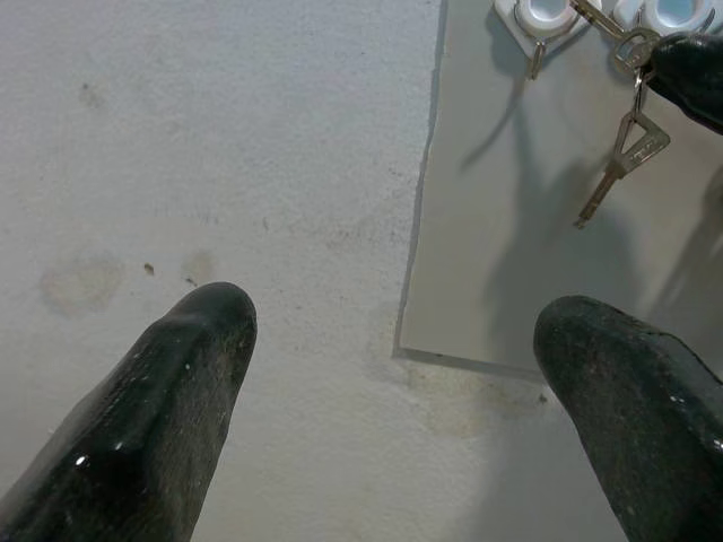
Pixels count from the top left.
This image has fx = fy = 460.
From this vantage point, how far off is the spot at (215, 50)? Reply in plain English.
The spot at (215, 50) appears at a camera distance of 0.283 meters.
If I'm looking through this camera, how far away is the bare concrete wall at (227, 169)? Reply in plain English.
The depth of the bare concrete wall at (227, 169) is 0.294 meters.
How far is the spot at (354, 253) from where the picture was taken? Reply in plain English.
The photo places the spot at (354, 253) at a depth of 0.285 meters.
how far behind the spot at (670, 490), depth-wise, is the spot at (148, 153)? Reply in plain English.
Depth-wise, the spot at (148, 153) exceeds the spot at (670, 490) by 0.240 meters.
